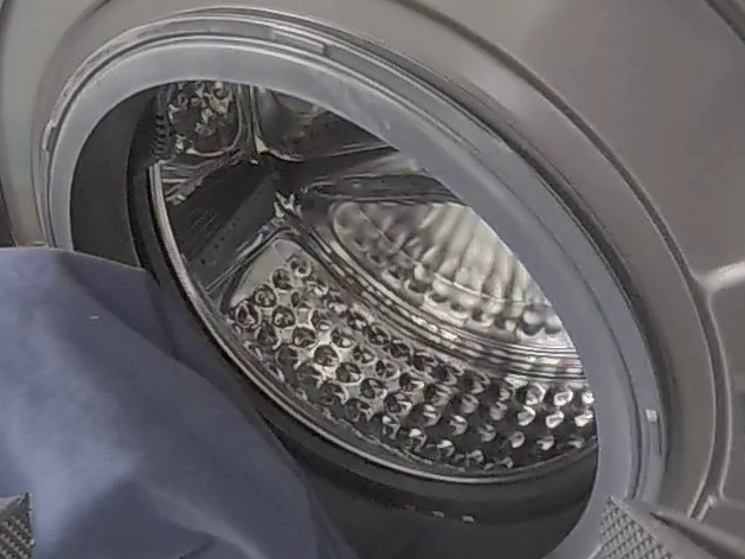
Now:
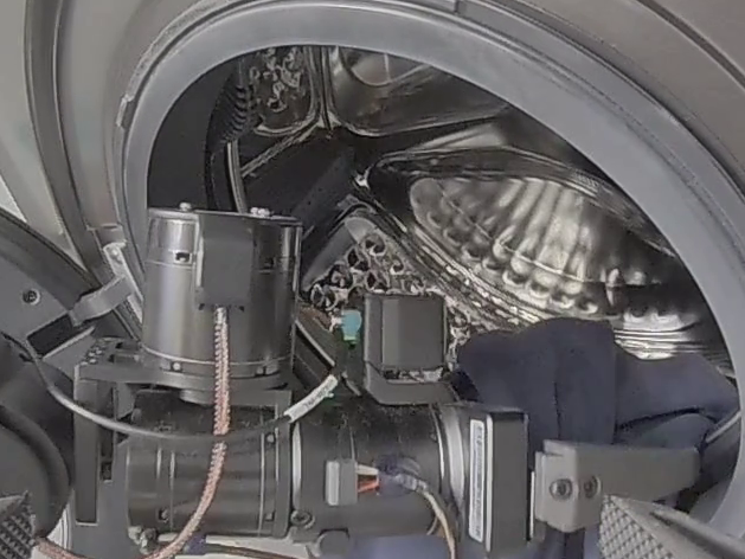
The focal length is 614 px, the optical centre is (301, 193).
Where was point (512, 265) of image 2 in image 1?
[433, 287]
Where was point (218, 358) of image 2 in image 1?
moved
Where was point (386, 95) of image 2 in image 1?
[310, 122]
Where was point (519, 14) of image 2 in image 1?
[377, 58]
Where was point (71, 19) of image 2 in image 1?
[3, 49]
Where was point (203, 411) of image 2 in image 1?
moved
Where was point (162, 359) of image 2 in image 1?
moved
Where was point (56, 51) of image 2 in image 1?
out of view
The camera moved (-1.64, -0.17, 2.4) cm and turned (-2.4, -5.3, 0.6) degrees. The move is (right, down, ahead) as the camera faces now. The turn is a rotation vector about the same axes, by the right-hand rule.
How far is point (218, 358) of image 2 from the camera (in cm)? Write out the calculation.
Match in image 1: it moved, so can't triangulate
Depth by eye ≈ 19.2 cm
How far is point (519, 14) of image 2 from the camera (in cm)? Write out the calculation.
Match in image 1: (377, 58)
Lens distortion: too large to triangulate
Depth by eye ≈ 14.1 cm
